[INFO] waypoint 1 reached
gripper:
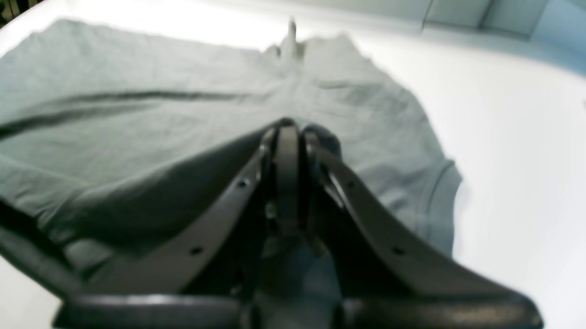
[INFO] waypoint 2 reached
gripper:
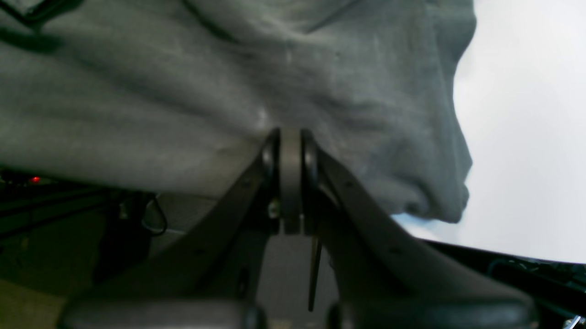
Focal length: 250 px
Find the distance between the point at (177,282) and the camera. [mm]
49 mm
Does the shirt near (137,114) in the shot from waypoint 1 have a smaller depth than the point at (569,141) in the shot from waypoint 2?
Nope
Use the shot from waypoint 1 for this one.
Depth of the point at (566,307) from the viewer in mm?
177 mm
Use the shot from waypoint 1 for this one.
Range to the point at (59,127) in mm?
264 mm
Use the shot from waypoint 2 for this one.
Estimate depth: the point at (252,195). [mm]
77 mm
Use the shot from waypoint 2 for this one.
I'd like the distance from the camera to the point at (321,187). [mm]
87 mm
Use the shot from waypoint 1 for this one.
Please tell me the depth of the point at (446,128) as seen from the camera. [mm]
308 mm
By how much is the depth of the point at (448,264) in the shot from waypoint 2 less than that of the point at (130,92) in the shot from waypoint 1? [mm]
252 mm
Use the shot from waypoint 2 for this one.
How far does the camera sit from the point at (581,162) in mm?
148 mm
